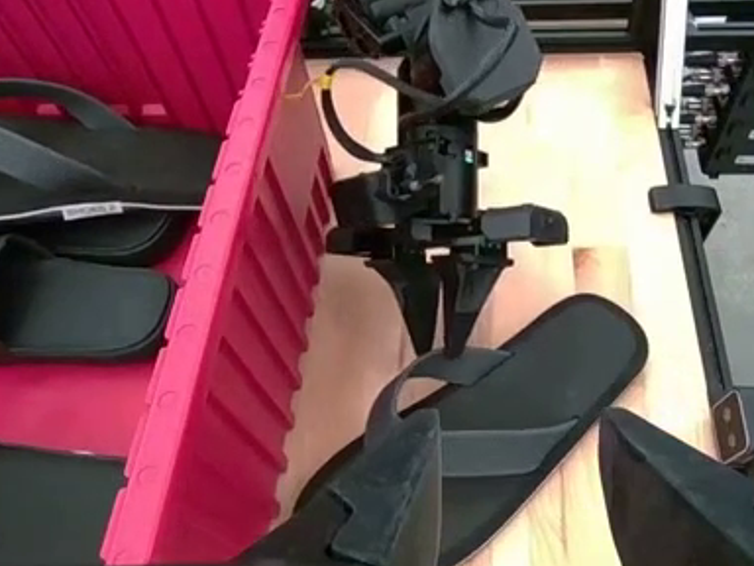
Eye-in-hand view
1. please estimate depth for the black thong flip-flop located at column 525, row 397
I need it in mm. Answer in a sentence.
The distance from the camera to the black thong flip-flop located at column 525, row 397 comes out to 454 mm.
2. Quick one: lateral offset from the jaws to the black thong flip-flop located at column 525, row 397? I need it in mm. Answer in a sentence.
To line the gripper up with the black thong flip-flop located at column 525, row 397, it needs to move 33 mm right.
